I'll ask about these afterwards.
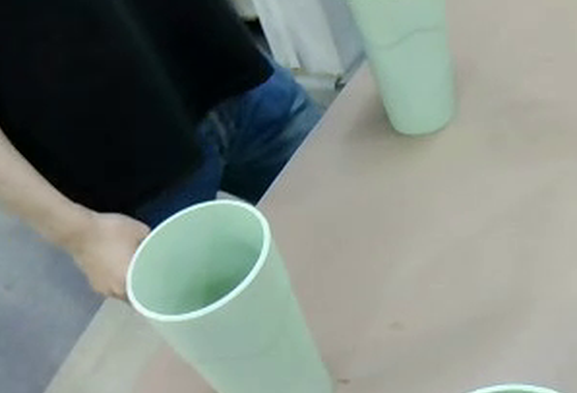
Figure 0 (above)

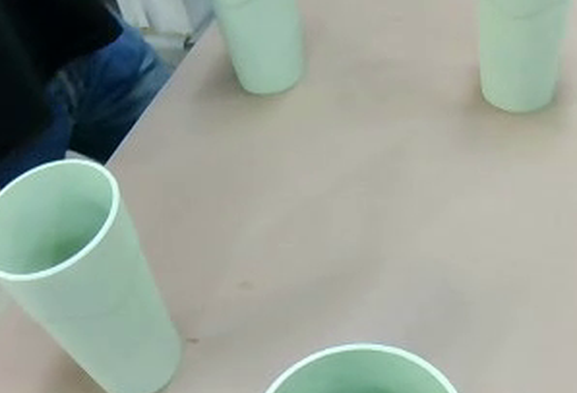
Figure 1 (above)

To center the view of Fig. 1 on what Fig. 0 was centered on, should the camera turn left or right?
left

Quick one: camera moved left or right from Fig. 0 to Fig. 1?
right

